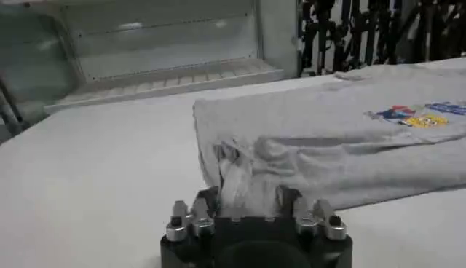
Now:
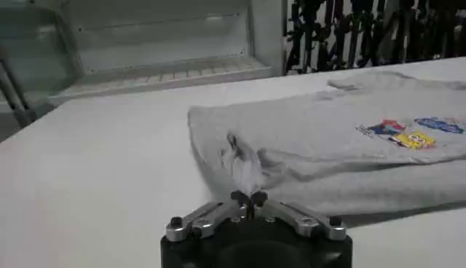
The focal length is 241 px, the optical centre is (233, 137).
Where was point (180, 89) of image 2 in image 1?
[187, 95]
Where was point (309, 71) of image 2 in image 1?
[324, 73]
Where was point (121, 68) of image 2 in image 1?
[123, 74]
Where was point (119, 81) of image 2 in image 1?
[121, 89]
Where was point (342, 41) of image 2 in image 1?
[359, 41]
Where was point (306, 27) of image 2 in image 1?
[320, 26]
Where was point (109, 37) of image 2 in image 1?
[111, 43]
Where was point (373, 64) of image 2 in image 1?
[390, 63]
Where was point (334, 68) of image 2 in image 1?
[350, 68]
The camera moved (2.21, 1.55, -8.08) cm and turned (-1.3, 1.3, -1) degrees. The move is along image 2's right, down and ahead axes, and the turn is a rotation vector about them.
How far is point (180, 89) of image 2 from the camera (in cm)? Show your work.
Same point in image 1: (187, 95)
Lens distortion: small
Without the rotation = (187, 95) rotated by (1.3, -1.3, 1) degrees = (182, 88)
Disparity in x = 182 - 180 = 2 px, too small to triangulate
Depth ~ 65.9 cm
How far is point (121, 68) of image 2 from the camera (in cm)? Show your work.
Same point in image 1: (123, 74)
Lens distortion: small
Without the rotation = (123, 74) rotated by (1.3, -1.3, 1) degrees = (117, 65)
Disparity in x = 117 - 121 = -4 px, too small to triangulate
Depth ~ 125.7 cm
